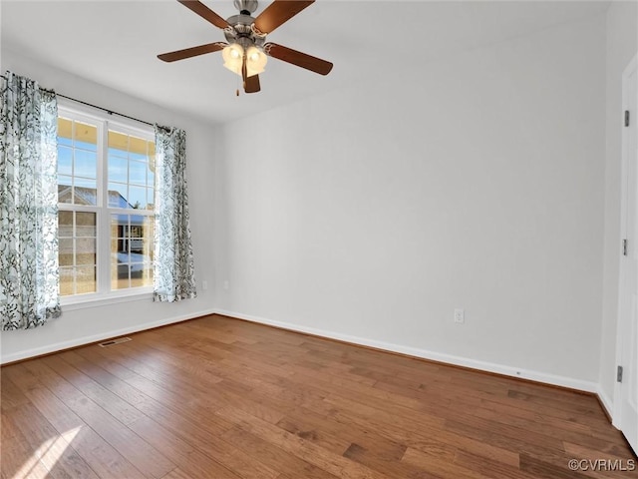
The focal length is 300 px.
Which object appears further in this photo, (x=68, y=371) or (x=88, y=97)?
(x=88, y=97)

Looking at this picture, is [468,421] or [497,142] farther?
[497,142]

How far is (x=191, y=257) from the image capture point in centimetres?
411

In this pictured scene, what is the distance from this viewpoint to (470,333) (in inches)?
105

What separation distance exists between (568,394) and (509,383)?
0.37m

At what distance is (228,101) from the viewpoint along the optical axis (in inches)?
145

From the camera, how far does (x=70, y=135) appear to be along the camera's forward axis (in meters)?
3.21

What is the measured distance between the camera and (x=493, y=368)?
2557mm

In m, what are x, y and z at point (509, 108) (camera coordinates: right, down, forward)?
(1.56, -1.07, 2.48)

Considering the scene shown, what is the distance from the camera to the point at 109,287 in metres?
3.47

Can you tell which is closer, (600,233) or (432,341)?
(600,233)

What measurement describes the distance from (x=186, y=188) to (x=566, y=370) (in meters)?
4.41

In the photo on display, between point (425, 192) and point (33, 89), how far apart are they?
3.71m

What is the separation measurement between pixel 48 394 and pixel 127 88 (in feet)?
9.97

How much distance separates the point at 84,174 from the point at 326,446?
357 cm

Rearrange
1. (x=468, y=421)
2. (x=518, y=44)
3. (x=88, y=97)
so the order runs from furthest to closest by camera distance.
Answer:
(x=88, y=97), (x=518, y=44), (x=468, y=421)

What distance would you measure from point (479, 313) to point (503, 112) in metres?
1.70

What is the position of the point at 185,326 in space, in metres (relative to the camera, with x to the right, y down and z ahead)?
(-1.71, 1.12, 3.92)

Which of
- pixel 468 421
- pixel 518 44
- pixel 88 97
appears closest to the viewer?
pixel 468 421

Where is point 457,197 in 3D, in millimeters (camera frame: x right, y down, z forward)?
(1231, -378, 2711)

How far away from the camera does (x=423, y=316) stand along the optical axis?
114 inches

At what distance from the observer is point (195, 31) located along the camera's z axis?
2.41 metres

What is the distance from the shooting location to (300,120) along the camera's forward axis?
3645 mm
